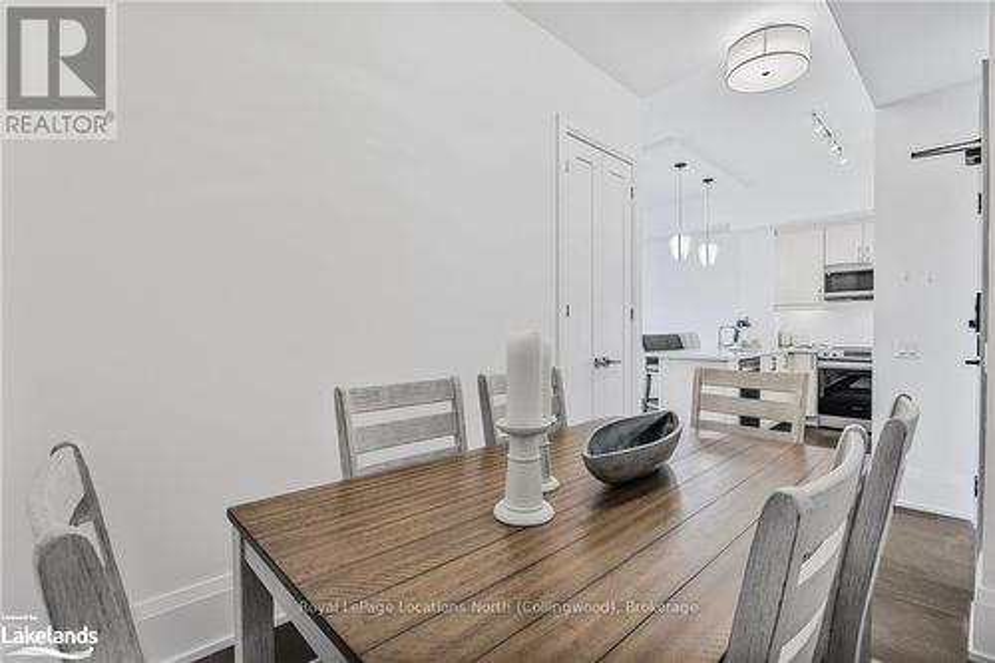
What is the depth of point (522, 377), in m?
0.979
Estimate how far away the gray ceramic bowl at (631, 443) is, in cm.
127.0
